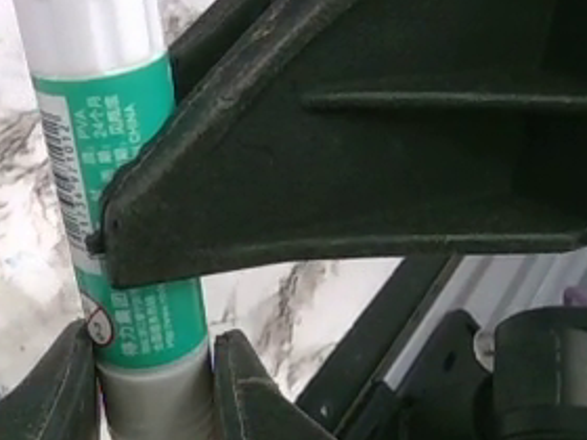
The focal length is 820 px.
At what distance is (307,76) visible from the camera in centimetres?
11.6

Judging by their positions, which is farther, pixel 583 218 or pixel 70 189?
pixel 583 218

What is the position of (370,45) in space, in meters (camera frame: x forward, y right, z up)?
(0.119, 0.011, 0.025)

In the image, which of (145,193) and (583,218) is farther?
(583,218)

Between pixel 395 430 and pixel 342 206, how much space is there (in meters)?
0.374

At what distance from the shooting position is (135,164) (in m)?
0.110

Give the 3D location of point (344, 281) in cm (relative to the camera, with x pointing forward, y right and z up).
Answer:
(51.0, 3.0, -3.8)

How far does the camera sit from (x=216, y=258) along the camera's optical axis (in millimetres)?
119

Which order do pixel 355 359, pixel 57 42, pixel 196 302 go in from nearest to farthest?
pixel 57 42 → pixel 196 302 → pixel 355 359

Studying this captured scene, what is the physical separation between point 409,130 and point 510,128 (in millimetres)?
19

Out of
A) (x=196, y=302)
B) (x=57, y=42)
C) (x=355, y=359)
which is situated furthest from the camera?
(x=355, y=359)

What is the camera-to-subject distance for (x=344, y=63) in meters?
0.118

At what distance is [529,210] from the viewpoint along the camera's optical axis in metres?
0.138

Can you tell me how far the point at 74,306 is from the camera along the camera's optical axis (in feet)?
1.285

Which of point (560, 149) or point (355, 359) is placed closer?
point (560, 149)

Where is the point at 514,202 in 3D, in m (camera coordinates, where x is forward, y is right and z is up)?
(0.139, 0.036, 0.003)

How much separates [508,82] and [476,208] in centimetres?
2.1

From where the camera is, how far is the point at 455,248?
133 mm

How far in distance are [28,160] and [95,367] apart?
0.306m

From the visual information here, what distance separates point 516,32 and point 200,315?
0.065 m

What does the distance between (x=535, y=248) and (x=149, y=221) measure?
6.3cm

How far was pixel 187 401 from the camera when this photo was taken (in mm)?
134

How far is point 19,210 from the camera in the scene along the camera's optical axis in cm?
39.3
